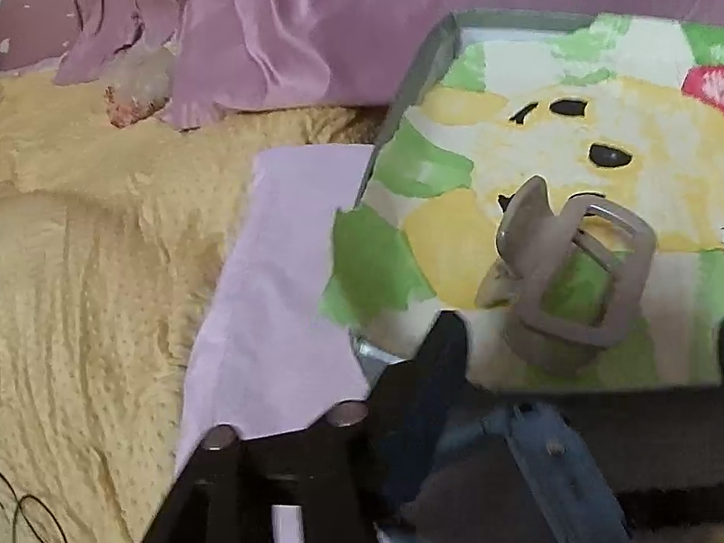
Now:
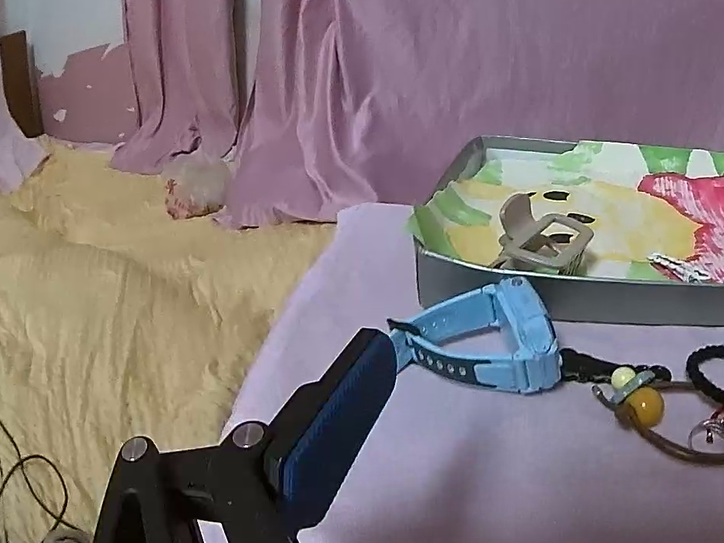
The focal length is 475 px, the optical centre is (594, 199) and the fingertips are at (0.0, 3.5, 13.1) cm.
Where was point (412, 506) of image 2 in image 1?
out of view
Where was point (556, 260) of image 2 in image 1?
[602, 332]
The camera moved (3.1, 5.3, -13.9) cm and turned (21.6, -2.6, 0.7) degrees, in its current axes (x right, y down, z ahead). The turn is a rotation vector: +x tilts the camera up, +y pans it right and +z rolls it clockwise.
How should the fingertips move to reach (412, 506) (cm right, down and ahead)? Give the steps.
Match in image 1: out of view, so can't triangulate
Depth ≈ 13.6 cm
Right of the camera ≈ -6.6 cm
Down from the camera ≈ 11.1 cm
Offset = (right, down, depth) - fingertips = (-6.6, 11.1, 13.6) - (0.0, 3.5, 13.1) = (-6.6, 7.6, 0.5) cm
If I closed now, would that point be between the fingertips? no
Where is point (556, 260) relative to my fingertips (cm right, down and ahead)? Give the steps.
Match in image 1: (602, 332)
Lens distortion: small
Without the rotation = (602, 332) rotated by (-21.6, 2.6, -0.7) degrees = (631, 560)
Parallax in y = 560 - 260 = 300 px
Pixels from centre = 560 - 199 = 361 px
Depth = (focal length × move down - pixels from centre × move ahead) / parallax = (475 × 5.3 - 361 × (-13.9)) / 300 = (2517.5 - (-5017.9)) / 300 = 7535.4 / 300 = 25.1 cm
Right of the camera = (x - centre x) × depth / focal length = (556 - 594) × 25.1 / 475 = -2.0 cm
Down from the camera = (y - centre y) × depth / focal length = (260 - 199) × 25.1 / 475 = 3.2 cm
Offset = (right, down, depth) - fingertips = (-2.0, 3.2, 25.1) - (0.0, 3.5, 13.1) = (-2.0, -0.3, 12.0) cm
If I closed now, would that point be between the fingertips? no
